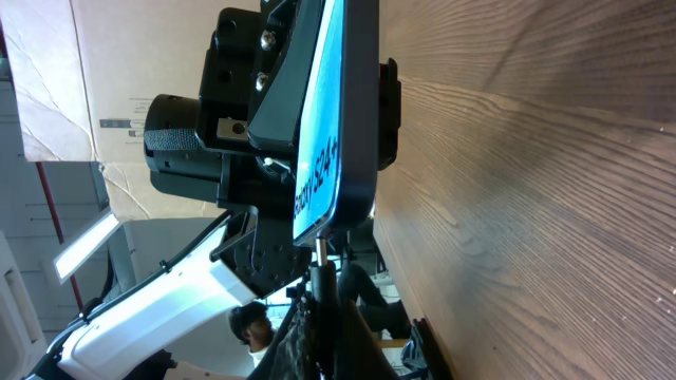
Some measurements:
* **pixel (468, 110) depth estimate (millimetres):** 383
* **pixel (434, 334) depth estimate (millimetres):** 489
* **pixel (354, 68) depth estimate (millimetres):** 66
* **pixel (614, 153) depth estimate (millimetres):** 211
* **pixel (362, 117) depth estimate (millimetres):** 63
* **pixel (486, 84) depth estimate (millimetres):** 347
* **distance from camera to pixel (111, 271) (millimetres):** 3021
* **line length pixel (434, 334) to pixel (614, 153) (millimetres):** 363
